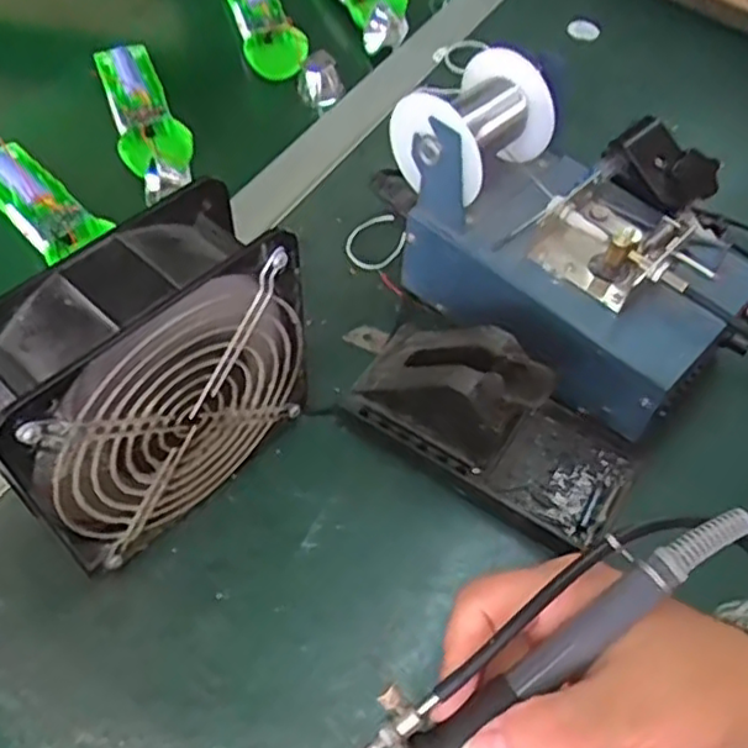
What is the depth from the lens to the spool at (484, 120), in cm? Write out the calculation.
Edge pixels: (401, 173), (548, 84)
Actual size across the view ≈ 9.7 cm
Size in pixels = √((548 - 401)² + (173 - 84)²) = 172 px
Focal length ≈ 750 px
Depth = focal length · actual size / size in pixels = 750 · 9.7 / 172 = 42.3 cm
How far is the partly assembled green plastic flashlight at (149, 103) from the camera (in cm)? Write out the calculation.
Edge pixels: (109, 49), (144, 178)
Actual size across the view ≈ 10.4 cm
Size in pixels = √((144 - 109)² + (178 - 49)²) = 134 px
Depth = focal length · actual size / size in pixels = 750 · 10.4 / 134 = 58.2 cm
